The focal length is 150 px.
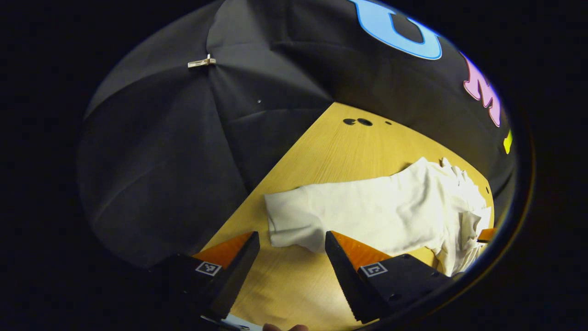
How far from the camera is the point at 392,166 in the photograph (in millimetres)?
282

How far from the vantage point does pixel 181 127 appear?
1.074 feet

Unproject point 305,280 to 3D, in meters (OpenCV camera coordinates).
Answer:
(0.014, 0.160, 0.137)

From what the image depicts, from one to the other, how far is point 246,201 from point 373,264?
0.207 m

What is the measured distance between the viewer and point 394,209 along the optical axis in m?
0.205

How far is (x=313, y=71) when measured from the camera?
0.409 meters

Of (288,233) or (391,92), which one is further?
(391,92)

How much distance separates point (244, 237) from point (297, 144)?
26.1 centimetres

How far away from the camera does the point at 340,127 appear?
0.395 meters

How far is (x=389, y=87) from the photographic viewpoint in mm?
349

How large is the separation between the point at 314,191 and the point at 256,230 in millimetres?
117

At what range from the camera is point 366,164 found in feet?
0.937

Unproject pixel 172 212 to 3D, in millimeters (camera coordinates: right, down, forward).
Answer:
(-410, 164, 352)

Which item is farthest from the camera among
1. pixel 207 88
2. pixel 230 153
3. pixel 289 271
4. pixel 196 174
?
pixel 230 153

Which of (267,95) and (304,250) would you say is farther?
(267,95)

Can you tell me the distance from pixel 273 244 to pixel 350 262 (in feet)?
0.394

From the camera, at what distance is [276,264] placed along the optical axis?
6.06 inches

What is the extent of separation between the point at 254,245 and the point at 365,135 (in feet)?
1.295

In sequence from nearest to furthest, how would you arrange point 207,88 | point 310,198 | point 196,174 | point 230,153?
point 310,198
point 207,88
point 196,174
point 230,153

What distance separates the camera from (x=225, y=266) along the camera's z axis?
0.070 metres

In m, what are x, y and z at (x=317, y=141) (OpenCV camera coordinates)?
(0.056, -0.077, 0.343)

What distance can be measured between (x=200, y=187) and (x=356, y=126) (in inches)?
22.71

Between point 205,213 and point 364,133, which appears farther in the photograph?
point 205,213
